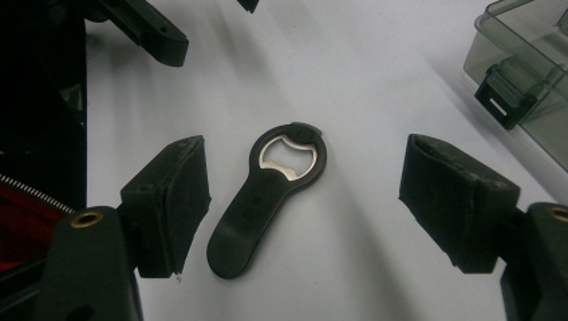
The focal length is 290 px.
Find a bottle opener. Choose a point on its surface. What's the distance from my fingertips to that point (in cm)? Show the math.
Where the fingertips would meet: at (306, 177), depth ≈ 11.2 cm
Bottle opener: at (268, 194), depth ≈ 15.9 cm
Forward = object depth - fingertip depth = 15.9 - 11.2 = 4.7 cm
Right of the fingertips ≈ -1.7 cm
Down from the fingertips ≈ 1.2 cm
Distance = sqrt(forward^2 + right^2 + down^2) = sqrt(4.7^2 + (-1.7)^2 + 1.2^2) = 5.1 cm
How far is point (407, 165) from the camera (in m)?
0.094
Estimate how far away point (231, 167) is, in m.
0.185
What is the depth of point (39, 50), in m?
0.287
